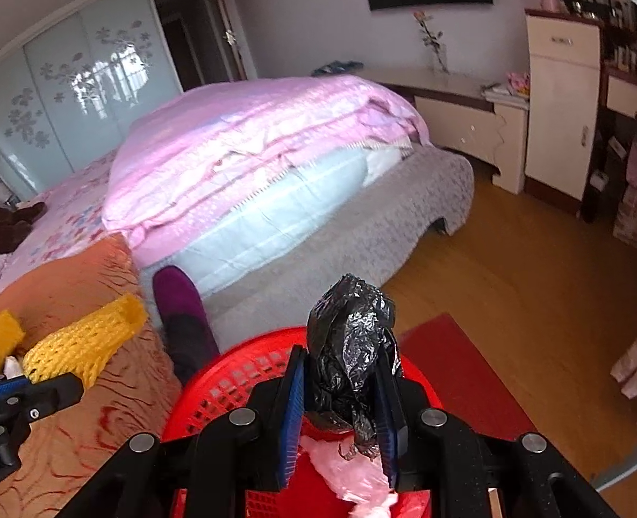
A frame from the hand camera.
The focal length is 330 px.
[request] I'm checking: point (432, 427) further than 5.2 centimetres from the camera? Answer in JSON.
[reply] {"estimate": true}
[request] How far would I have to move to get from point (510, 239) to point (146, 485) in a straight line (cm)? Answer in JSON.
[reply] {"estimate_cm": 122.4}
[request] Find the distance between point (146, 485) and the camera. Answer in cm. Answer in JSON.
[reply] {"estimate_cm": 4.9}
